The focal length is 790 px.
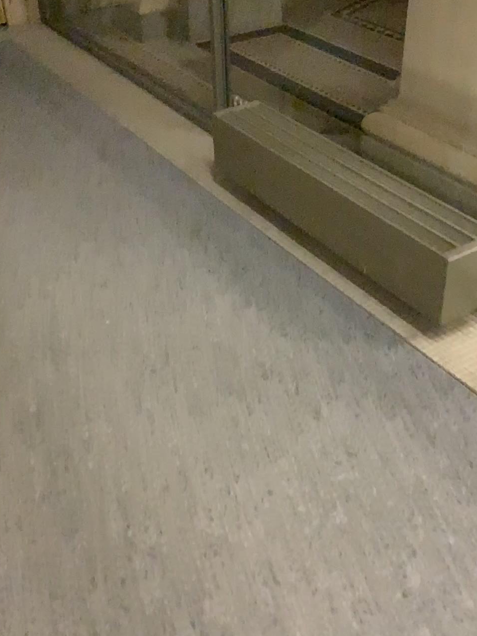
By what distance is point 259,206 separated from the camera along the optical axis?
2740mm

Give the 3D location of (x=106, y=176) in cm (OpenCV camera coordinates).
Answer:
(-50, -54, 304)

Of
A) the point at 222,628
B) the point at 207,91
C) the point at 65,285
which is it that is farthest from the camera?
the point at 207,91

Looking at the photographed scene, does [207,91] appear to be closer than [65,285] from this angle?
No

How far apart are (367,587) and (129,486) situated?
564mm

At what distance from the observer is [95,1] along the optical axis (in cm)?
456

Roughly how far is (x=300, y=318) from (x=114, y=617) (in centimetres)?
103

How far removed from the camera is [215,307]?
2.31 metres

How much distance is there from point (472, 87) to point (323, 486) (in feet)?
4.99

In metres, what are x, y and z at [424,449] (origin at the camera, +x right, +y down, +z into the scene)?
(0.43, 0.30, 1.83)

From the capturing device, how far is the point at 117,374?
2078mm

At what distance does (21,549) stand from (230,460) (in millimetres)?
488

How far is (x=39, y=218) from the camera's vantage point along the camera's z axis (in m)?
2.79

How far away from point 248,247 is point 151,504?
1.09m

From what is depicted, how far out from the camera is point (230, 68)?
12.9 feet

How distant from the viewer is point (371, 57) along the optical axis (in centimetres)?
417

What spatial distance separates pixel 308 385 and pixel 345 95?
2113 mm

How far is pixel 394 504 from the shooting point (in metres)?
1.69

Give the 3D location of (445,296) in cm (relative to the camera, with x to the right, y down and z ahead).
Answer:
(55, -6, 208)

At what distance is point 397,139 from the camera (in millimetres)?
2886

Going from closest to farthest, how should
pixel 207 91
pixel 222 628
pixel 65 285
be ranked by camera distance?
pixel 222 628
pixel 65 285
pixel 207 91
